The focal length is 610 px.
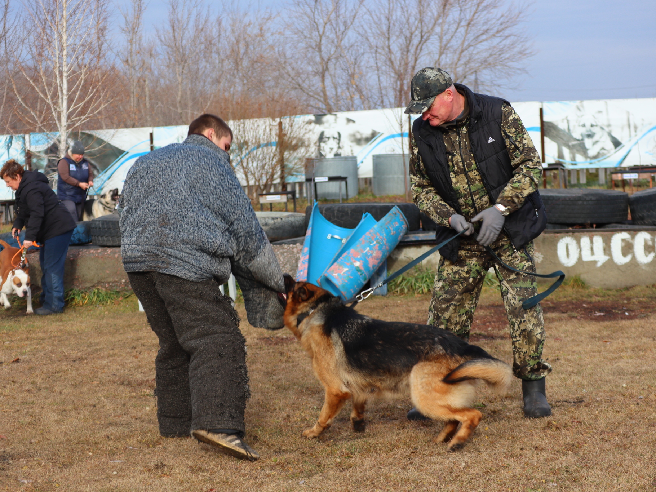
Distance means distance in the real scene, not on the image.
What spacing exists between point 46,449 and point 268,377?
1.85 m

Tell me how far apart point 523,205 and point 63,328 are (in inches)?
215

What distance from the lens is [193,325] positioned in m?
3.22

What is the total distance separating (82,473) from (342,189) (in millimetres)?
14238

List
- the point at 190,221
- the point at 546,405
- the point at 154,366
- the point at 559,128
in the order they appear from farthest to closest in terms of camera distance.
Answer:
the point at 559,128 → the point at 154,366 → the point at 546,405 → the point at 190,221

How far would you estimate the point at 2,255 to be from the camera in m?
7.69

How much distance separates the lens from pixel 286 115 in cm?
1650

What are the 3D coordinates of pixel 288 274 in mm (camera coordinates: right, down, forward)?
(-244, 178, 3759)

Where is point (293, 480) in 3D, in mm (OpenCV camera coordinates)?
(-168, 1146, 2979)

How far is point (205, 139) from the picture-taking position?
11.2 feet

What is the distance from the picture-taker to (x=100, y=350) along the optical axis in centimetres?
589

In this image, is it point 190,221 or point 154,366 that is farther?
point 154,366

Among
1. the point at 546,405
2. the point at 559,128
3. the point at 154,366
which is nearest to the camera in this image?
the point at 546,405

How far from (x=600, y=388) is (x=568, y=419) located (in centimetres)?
70

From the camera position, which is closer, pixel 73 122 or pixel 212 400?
pixel 212 400

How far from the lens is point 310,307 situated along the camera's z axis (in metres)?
3.66

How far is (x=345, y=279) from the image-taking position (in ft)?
23.3

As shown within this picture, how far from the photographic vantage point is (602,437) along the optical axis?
3285 millimetres

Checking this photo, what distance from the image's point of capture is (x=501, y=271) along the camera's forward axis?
149 inches

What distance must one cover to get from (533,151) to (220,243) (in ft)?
6.14

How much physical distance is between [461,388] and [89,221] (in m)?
7.49

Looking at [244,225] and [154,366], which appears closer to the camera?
[244,225]

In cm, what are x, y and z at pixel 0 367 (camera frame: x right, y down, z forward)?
(-288, 107, 534)
